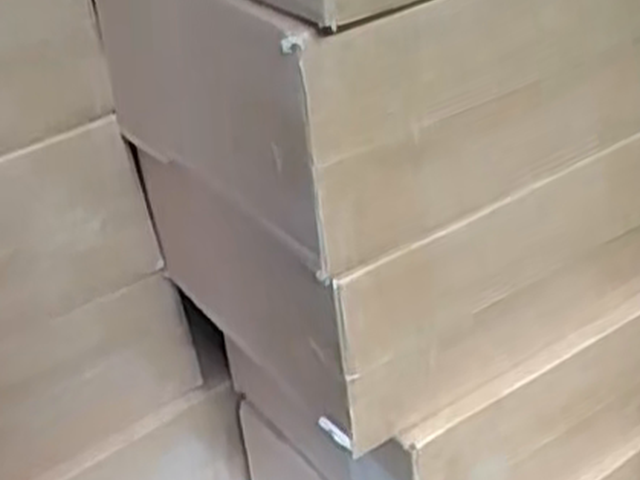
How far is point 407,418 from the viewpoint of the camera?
1.842 ft

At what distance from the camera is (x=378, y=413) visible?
1.780ft

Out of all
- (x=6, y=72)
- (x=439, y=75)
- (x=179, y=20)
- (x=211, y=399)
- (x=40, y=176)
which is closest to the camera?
(x=439, y=75)

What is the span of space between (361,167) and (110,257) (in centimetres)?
28.7

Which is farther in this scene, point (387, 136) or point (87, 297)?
point (87, 297)

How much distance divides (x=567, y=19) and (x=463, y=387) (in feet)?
0.730

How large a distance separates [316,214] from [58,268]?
0.284 meters

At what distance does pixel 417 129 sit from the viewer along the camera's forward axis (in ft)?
1.530

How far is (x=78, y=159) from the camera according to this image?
0.634 meters

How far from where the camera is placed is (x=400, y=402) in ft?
1.812

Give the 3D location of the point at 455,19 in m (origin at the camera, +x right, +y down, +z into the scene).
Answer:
(0.063, -0.102, 0.449)

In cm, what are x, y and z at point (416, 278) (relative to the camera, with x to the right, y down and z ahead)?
(5.1, 2.0, 51.3)

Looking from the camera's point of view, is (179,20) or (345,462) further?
(345,462)

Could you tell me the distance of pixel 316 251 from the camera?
1.532ft

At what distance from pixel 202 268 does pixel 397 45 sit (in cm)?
27.4

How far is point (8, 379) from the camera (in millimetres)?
689

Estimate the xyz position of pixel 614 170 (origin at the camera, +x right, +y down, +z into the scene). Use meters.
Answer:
(0.174, -0.041, 0.572)

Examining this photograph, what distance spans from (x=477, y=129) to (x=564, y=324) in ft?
0.587

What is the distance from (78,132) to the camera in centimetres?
61.9

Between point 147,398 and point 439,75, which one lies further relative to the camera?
point 147,398

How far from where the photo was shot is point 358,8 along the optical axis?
413mm

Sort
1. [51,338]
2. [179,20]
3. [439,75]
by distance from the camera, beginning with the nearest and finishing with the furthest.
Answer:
[439,75] < [179,20] < [51,338]

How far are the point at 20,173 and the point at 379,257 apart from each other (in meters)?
0.255
